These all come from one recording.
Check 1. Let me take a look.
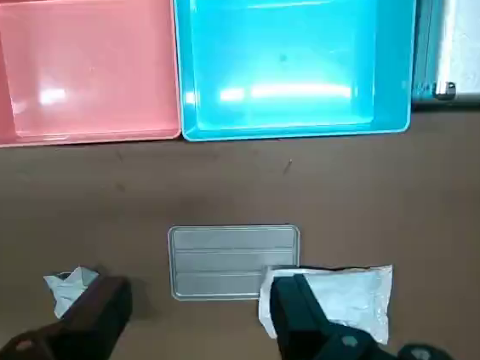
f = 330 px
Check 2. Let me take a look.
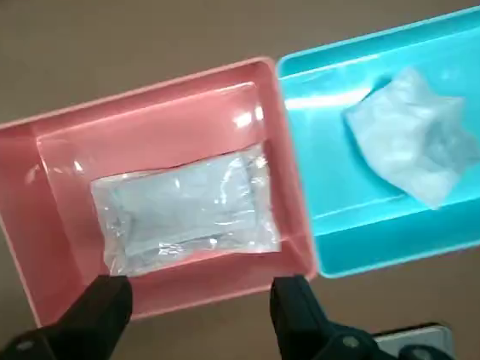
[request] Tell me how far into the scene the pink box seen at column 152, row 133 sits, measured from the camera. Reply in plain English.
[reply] The camera is 43.3 centimetres from the pink box seen at column 152, row 133.
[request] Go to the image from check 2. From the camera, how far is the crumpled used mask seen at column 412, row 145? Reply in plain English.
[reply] The camera is 42.6 centimetres from the crumpled used mask seen at column 412, row 145.
